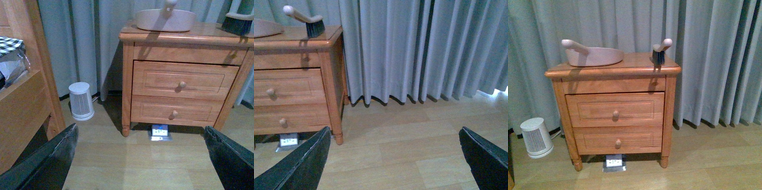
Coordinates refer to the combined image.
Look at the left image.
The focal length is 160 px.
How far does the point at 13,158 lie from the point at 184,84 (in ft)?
1.937

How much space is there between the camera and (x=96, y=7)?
0.793 meters

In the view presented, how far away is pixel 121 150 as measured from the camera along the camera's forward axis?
28.91 inches

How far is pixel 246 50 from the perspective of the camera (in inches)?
21.88

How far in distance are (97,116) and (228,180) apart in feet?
2.940

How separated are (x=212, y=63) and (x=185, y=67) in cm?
9.9

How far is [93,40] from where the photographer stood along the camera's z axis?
0.867 metres

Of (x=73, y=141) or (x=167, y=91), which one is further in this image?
(x=167, y=91)

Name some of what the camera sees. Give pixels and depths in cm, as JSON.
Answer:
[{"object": "wood floor", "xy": [119, 159], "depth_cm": 69.9}, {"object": "heater", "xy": [81, 101], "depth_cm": 85.5}]

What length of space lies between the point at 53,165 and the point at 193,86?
25.44 inches

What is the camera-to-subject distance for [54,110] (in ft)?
1.890

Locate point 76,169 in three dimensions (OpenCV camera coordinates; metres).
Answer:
(-0.209, 0.301, 0.652)

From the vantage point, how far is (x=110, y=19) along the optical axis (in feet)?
2.692

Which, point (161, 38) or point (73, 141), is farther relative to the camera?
point (161, 38)

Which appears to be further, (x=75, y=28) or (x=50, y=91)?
(x=75, y=28)

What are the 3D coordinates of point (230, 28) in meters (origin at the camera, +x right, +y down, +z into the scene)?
(0.400, -0.264, 0.606)

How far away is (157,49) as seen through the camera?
571 mm

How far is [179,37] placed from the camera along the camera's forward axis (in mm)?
534
